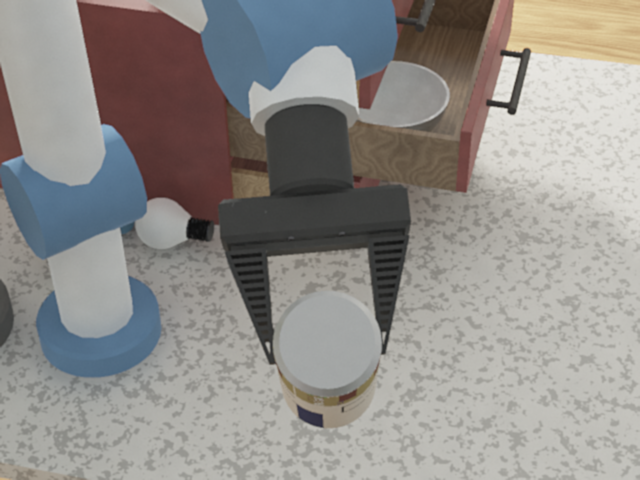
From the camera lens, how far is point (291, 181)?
0.81m

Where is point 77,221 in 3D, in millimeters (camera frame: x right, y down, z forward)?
(-224, -17, 1124)

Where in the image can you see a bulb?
[171,225]

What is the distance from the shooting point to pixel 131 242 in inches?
55.42

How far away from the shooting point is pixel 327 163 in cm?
80.8

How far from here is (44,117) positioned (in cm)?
106.9

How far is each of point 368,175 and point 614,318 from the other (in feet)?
1.01

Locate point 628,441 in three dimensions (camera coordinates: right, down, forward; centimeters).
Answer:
(30.1, 19.6, 118.5)

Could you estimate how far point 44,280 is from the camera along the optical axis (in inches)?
53.64

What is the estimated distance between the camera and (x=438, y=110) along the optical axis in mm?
1377

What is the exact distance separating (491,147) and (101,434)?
625 mm

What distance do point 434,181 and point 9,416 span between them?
0.51 meters

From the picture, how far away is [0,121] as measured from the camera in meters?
1.41

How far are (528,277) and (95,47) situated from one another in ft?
1.76

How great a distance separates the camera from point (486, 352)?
4.179 feet

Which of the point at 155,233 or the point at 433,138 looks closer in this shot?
the point at 433,138

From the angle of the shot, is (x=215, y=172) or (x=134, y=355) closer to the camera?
(x=134, y=355)

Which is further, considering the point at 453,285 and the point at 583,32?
the point at 583,32
